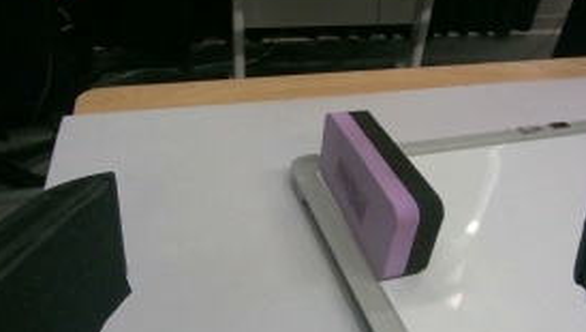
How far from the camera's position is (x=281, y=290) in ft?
0.834

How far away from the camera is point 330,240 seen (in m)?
0.273

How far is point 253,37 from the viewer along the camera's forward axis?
216.5cm

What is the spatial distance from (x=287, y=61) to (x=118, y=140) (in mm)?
1761

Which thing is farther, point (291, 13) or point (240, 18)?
point (291, 13)

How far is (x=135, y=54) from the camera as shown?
175.8cm

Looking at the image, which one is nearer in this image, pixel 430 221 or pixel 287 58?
pixel 430 221

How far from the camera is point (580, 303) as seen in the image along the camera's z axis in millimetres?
246

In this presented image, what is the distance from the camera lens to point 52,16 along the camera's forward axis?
129.6 centimetres

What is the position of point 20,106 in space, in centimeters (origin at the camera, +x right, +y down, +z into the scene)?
(-77.1, -16.9, 133.2)

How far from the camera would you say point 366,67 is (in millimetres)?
2052

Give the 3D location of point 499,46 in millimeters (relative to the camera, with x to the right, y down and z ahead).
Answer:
(1081, -626, 2403)

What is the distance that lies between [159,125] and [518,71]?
0.454 m

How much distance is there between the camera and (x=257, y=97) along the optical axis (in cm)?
49.2

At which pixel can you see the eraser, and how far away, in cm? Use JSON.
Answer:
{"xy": [381, 193], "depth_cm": 23.7}

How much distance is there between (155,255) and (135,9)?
5.057ft

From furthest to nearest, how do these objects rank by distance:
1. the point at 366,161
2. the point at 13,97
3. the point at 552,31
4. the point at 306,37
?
the point at 552,31, the point at 306,37, the point at 13,97, the point at 366,161

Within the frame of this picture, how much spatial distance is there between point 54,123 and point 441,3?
1.871 metres
